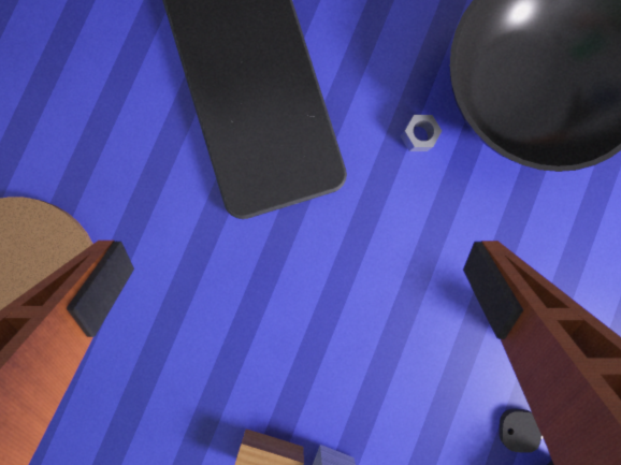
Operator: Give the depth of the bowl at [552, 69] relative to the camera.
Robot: 20.5 cm
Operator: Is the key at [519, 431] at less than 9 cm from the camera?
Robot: no
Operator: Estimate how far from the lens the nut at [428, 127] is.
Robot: 20.1 cm
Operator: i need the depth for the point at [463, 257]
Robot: 20.4 cm
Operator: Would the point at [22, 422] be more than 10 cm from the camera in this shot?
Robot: no
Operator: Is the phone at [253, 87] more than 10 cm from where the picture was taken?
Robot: yes
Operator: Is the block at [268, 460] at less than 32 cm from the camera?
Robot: yes
